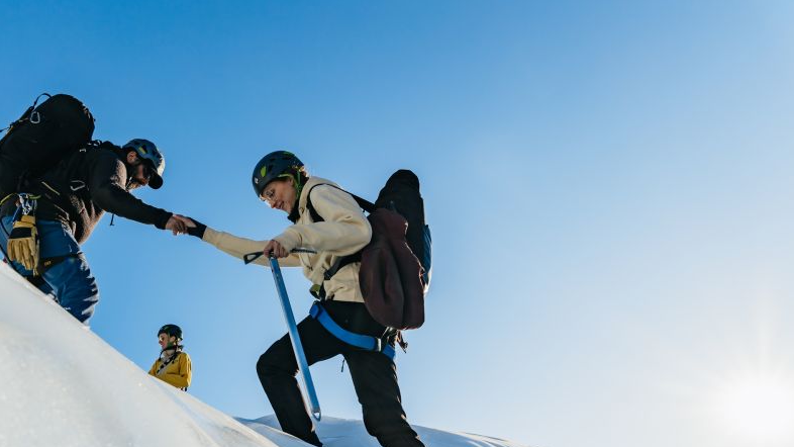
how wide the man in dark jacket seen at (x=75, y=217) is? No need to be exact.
About 0.5 meters.

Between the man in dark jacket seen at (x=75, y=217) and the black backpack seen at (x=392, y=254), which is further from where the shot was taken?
The man in dark jacket.

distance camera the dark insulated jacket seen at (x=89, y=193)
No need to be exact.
About 2.8 meters.

